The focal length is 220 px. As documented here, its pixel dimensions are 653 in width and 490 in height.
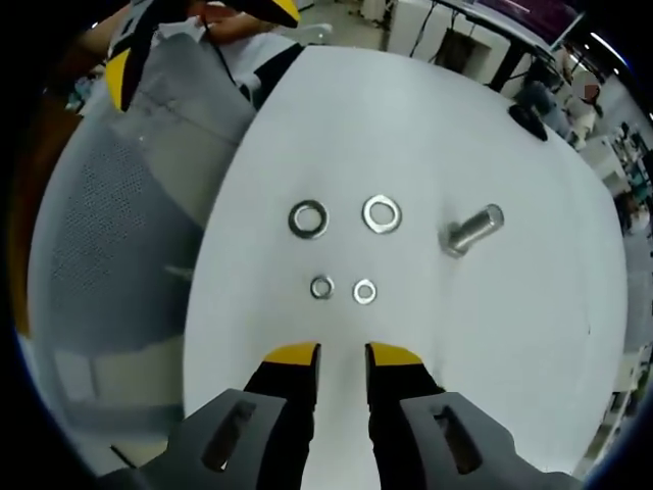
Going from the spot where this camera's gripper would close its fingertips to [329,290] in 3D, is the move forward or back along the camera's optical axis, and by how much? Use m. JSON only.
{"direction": "forward", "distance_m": 0.043}

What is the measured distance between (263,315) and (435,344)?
0.14m

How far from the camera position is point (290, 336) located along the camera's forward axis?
158 millimetres

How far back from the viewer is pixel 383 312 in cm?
16.4

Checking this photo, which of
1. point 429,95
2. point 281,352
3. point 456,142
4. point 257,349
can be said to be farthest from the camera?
point 429,95

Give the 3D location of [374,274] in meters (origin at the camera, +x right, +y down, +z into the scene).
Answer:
(0.032, 0.022, 0.172)

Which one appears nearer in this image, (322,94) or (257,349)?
(257,349)

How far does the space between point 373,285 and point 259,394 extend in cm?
12.6

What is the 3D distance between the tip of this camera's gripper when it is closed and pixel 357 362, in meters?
0.04

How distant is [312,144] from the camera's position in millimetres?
206

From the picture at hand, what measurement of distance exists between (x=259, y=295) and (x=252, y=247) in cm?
4.2

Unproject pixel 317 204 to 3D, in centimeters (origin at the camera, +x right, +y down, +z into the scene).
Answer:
(-1.6, -3.7, 18.6)

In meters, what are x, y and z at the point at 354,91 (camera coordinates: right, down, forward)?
(0.026, -0.210, 0.235)

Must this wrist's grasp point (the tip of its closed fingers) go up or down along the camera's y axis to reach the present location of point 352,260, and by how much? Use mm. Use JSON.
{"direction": "up", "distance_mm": 51}

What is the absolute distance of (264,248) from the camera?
17.6cm

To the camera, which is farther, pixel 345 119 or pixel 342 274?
pixel 345 119

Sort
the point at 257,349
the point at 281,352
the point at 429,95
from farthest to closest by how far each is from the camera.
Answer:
1. the point at 429,95
2. the point at 257,349
3. the point at 281,352

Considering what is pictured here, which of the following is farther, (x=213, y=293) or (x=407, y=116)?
(x=407, y=116)

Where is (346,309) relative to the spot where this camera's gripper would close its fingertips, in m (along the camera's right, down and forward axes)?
(0.004, -0.013, 0.039)

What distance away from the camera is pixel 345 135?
21.1 cm

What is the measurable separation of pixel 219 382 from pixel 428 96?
429 millimetres

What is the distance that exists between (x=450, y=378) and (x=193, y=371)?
23.6cm

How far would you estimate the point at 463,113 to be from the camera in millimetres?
235

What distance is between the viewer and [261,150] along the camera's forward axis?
8.05 inches

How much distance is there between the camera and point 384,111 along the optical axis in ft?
0.73

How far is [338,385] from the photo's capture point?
14.7 cm

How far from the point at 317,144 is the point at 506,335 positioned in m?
0.28
